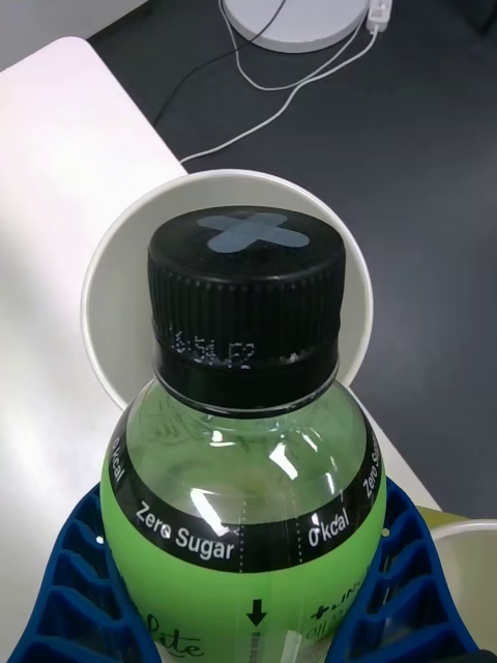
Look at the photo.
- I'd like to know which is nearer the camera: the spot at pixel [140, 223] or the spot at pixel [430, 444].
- the spot at pixel [140, 223]
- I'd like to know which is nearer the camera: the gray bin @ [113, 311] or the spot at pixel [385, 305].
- the gray bin @ [113, 311]
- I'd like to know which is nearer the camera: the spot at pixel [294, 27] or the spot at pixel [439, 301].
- the spot at pixel [439, 301]
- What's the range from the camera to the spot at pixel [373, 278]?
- 1.27 m
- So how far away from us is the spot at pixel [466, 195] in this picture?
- 1.32 m
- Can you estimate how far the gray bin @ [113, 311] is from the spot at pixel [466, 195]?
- 1.37 m
